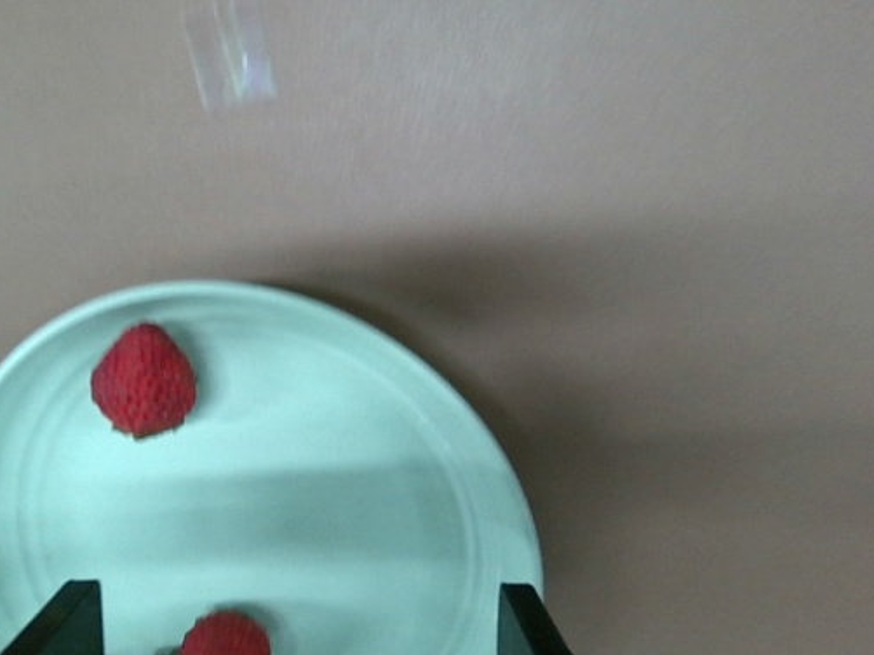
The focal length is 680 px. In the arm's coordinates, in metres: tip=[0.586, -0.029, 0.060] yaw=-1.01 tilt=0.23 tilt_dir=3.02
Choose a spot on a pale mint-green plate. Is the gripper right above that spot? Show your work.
Pale mint-green plate: at (357, 492)
Where the gripper would land: (341, 479)
Gap right in the image ~ 0.005 m
Gap up in the image ~ -0.004 m
Image right, in the arm's axes = (cos(yaw), sin(yaw)) = (cos(-1.01), sin(-1.01)) = (0.532, -0.847)
Image up, in the arm's axes = (-sin(yaw), cos(yaw)) = (0.847, 0.532)
Move = gap right * image right + gap up * image up = 0.005 * (0.532, -0.847) + (-0.004) * (0.847, 0.532) = (-0.001, -0.006) m
Target = tip + move = (0.586, -0.029) + (-0.001, -0.006) = (0.585, -0.035) m
Length of the move = sqrt((-0.001)**2 + (-0.006)**2) = 0.006 m
Lined up (within 0.02 m)? 0.006 < 0.02, so yes
